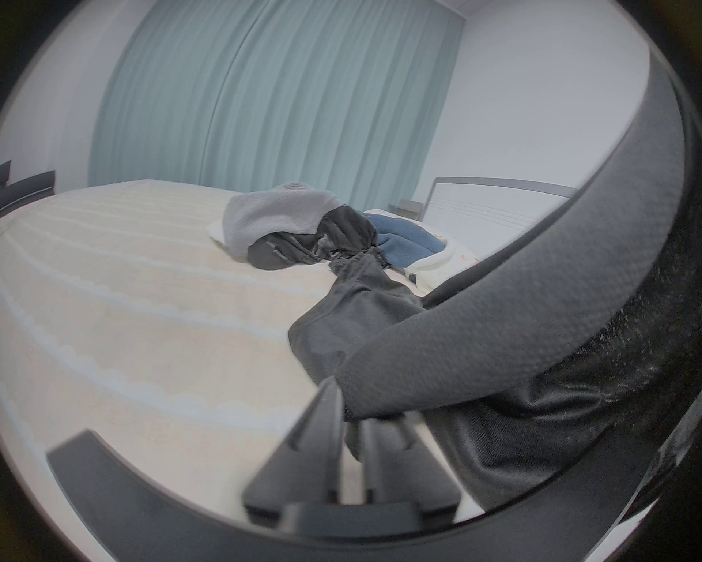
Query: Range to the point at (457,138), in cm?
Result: The camera is 98.9cm from the point at (457,138).
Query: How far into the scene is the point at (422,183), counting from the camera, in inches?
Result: 54.2in or so.
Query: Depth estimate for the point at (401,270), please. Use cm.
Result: Its depth is about 39.8cm.
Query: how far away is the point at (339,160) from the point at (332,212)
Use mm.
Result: 1241mm
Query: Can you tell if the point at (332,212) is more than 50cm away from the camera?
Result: no
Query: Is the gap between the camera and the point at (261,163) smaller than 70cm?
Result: no
